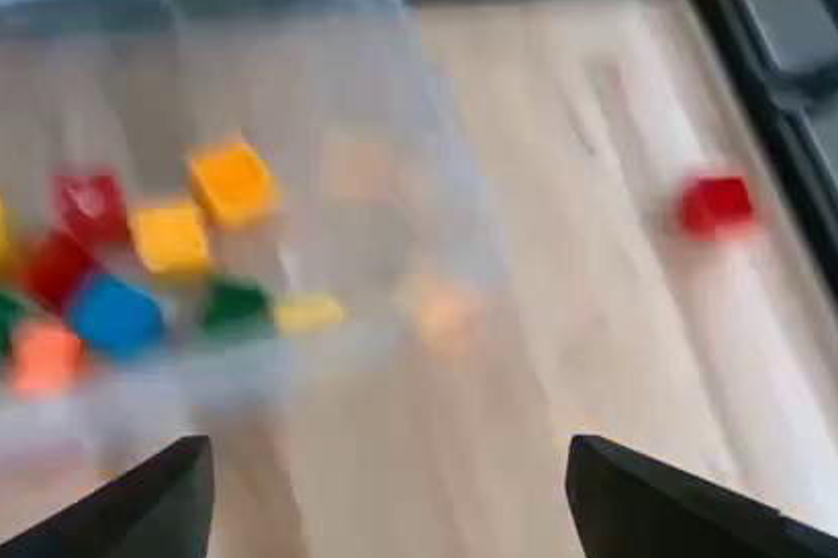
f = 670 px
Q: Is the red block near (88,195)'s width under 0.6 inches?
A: No
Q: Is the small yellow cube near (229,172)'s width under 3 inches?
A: Yes
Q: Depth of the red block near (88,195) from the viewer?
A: 13.1 inches
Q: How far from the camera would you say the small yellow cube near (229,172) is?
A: 13.6 inches
